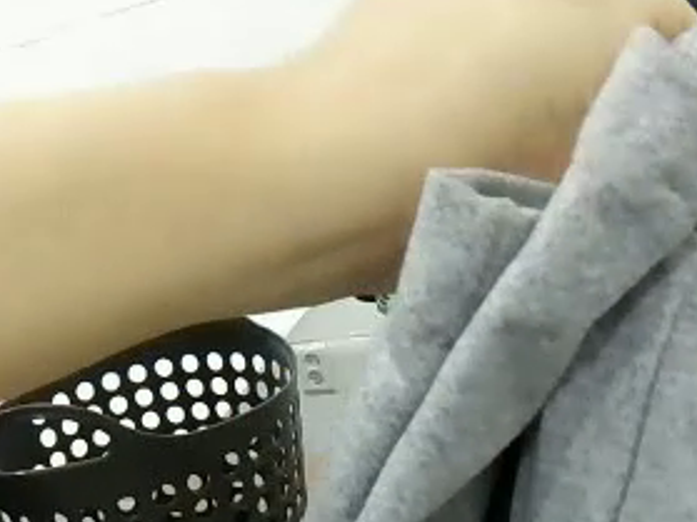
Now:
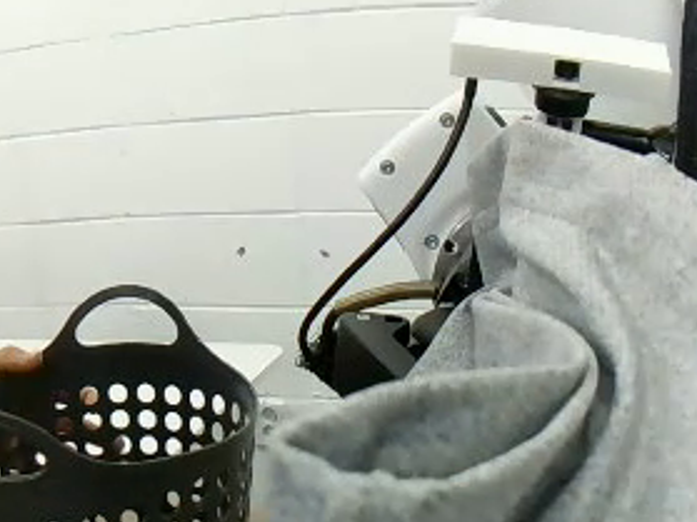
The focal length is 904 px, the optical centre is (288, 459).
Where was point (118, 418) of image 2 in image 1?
[168, 390]
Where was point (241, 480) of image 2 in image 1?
[292, 432]
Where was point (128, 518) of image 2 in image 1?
[193, 482]
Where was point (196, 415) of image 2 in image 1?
[239, 377]
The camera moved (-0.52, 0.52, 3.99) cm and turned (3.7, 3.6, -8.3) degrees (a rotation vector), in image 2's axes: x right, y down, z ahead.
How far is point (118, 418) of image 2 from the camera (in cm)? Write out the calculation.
Match in image 1: (168, 390)
Lens distortion: small
Without the rotation = (168, 390) rotated by (-3.7, -3.6, 8.3) degrees = (117, 427)
Disparity in y = 427 - 418 = 9 px, too small to triangulate
Estimated depth ~ 70.3 cm
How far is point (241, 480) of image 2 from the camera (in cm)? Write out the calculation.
Match in image 1: (292, 432)
Lens distortion: small
Without the rotation = (292, 432) rotated by (-3.7, -3.6, 8.3) degrees = (235, 487)
Disparity in y = 487 - 480 = 7 px, too small to triangulate
Estimated depth ~ 55.7 cm
